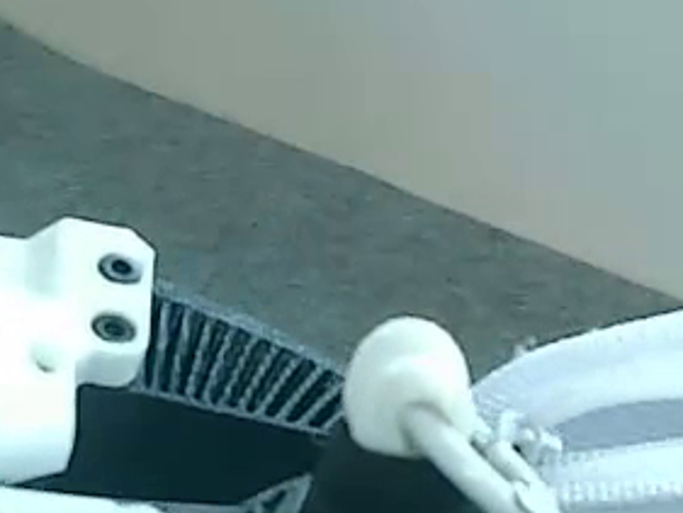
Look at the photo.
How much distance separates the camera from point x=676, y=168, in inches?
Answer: About 20.9 in from the camera.
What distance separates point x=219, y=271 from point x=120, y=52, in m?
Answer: Approximately 0.269 m.
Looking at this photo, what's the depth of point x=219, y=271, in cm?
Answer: Point x=219, y=271 sits about 52.8 cm away.
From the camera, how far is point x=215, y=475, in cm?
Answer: Roughly 16.1 cm.
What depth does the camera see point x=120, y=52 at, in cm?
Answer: Roughly 74.1 cm from the viewpoint.
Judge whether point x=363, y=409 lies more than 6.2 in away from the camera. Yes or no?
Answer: No.
